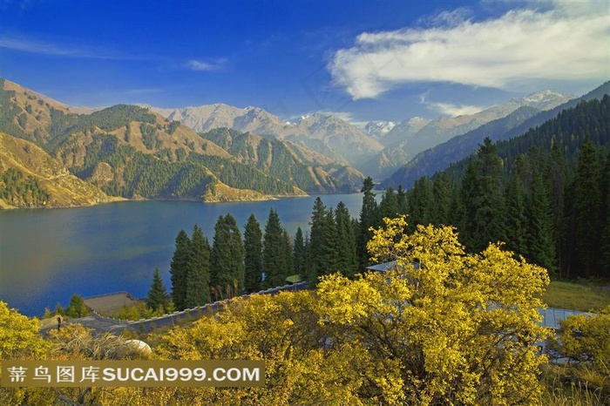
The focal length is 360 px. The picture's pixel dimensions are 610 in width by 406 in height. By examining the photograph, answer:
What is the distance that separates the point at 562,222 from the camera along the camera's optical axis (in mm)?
44781

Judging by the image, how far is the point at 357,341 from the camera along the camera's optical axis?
13016 mm

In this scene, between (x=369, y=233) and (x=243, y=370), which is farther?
(x=369, y=233)

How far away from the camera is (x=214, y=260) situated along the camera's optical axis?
202 feet

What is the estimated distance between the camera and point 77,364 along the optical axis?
9.30m

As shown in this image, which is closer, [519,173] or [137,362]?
[137,362]

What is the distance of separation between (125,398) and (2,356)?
8605 millimetres

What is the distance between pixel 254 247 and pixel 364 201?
22133 millimetres

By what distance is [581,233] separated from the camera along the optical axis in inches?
1631

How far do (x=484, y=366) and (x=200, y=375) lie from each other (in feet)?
30.7

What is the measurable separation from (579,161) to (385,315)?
42.5 m

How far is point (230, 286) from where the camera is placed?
195 ft

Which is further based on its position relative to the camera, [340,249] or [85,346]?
[340,249]

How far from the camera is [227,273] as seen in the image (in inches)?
2352

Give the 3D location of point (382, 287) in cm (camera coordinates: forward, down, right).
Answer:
(1280, 303, 278)

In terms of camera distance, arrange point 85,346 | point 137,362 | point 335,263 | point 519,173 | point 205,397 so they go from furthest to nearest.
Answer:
point 519,173
point 335,263
point 85,346
point 205,397
point 137,362

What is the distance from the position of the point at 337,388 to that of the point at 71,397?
1024cm

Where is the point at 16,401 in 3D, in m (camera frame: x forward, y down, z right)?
(12.43, 6.86, -9.97)

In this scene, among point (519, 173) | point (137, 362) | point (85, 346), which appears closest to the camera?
point (137, 362)

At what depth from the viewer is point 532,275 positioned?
13109mm

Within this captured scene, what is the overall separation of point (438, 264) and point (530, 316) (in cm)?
316

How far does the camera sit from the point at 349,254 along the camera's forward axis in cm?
5312

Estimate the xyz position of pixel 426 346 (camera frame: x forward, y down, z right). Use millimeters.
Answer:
(11172, 4461, 3783)
